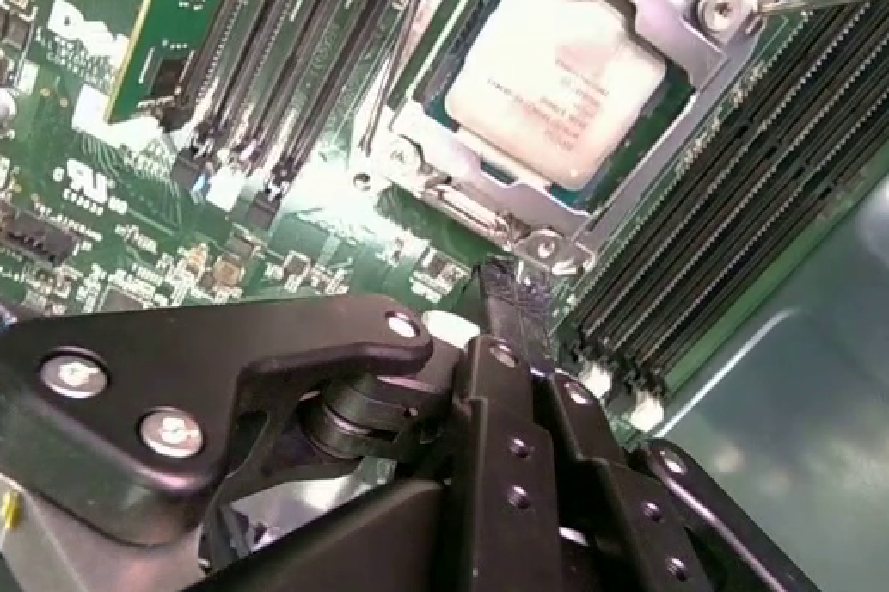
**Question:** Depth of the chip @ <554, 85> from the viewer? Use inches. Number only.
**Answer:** 6

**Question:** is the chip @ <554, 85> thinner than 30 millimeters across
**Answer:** No

